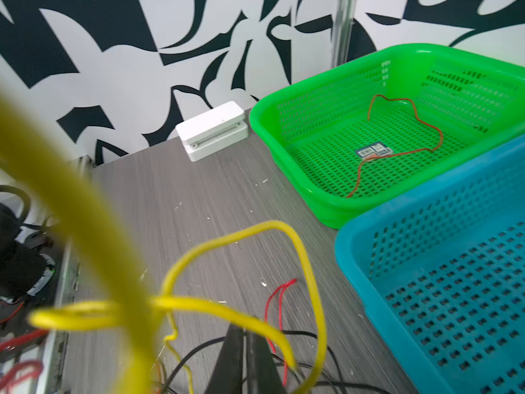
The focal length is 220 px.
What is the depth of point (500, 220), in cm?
27.3
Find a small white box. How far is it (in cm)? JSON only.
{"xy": [215, 129], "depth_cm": 43.6}
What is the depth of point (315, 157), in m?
0.402
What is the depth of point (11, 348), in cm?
27.5
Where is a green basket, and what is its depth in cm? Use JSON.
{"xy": [487, 99], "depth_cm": 34.4}
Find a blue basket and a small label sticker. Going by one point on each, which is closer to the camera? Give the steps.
Blue basket: pixel (456, 260), depth ≈ 25.7 cm
Small label sticker: pixel (377, 148), depth ≈ 38.8 cm
Compare the depths: 25.7 < 38.8
Closer: blue basket
